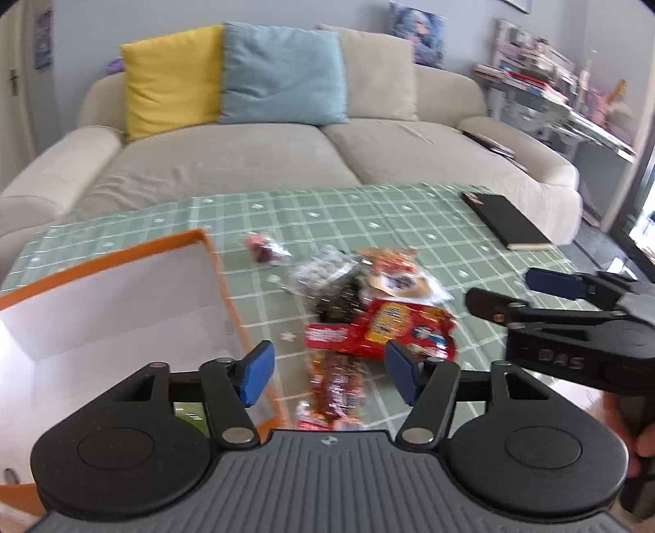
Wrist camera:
Estimate the camera's range to the point at (125, 244).
Approximately 43 cm.
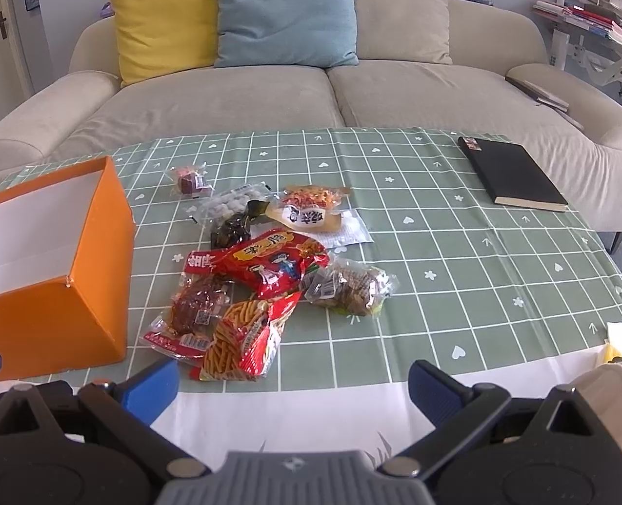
Estimate the camera's range to the point at (549, 250).
Approximately 42 cm.
